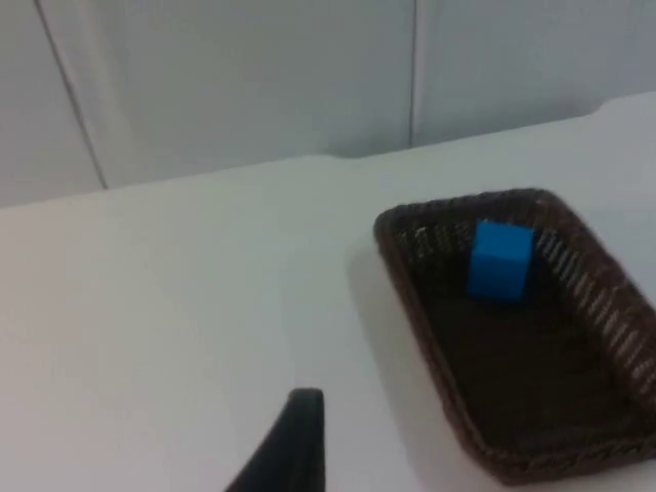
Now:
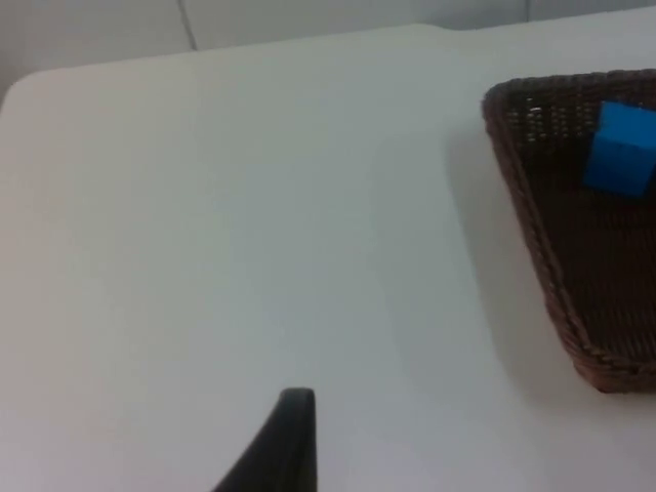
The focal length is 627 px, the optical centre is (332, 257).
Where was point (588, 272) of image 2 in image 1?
[481, 374]
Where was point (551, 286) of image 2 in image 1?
[447, 394]
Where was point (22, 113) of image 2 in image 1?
out of view
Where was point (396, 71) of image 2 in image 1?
[297, 198]
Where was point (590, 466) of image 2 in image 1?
out of view
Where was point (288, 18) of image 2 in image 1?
[194, 156]
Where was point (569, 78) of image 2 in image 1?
[446, 201]
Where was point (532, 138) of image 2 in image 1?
[421, 254]
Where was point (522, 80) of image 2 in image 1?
[406, 206]
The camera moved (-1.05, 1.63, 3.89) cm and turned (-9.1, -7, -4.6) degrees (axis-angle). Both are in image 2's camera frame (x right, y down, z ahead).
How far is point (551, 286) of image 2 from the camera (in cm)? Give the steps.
In image 1: (447, 394)
Lens distortion: small
With the camera's turn undone = (447, 394) rotated by (9.1, 7, 4.6) degrees = (517, 307)
Shift in x = 517 - 551 = -34 px
Pixels from centre = 517 - 332 = 185 px
Depth = (focal length * move right - pixels from centre * move ahead) / shift = (627 * (-1.05) - 185 * 3.89) / (-34) = (-658.35 - 719.65) / (-34) = -1378 / (-34) = 40.5 cm
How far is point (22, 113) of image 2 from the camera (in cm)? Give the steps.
In image 1: out of view, so can't triangulate
Depth by eye ~ 68.8 cm
